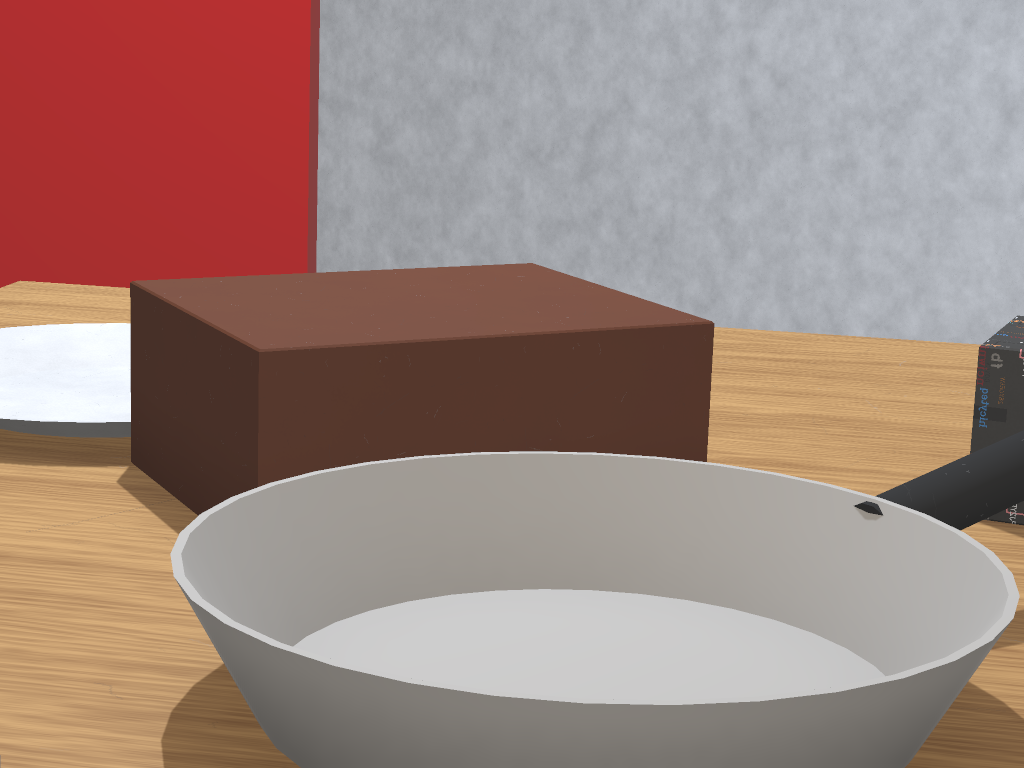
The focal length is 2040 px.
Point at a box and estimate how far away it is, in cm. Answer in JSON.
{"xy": [402, 372], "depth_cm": 72.7}
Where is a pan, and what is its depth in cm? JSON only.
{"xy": [601, 610], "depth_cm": 66.7}
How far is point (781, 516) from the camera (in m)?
0.68
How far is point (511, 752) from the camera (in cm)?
48.7
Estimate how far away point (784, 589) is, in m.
0.67
